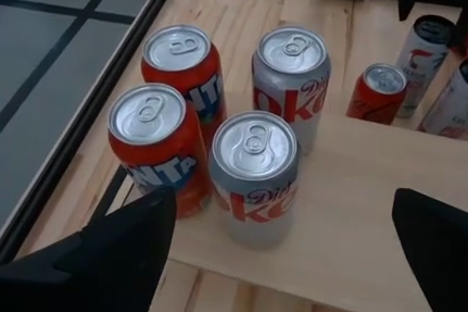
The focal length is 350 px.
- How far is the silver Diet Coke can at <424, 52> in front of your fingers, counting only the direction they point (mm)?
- About 373 millimeters
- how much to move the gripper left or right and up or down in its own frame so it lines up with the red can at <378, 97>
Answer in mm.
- 143 millimeters to the right, 40 millimeters down
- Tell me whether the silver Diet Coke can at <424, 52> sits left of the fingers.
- No
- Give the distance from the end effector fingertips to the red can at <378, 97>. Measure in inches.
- About 14.6 inches
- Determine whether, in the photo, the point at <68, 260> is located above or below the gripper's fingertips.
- Below
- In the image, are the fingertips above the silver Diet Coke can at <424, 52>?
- No
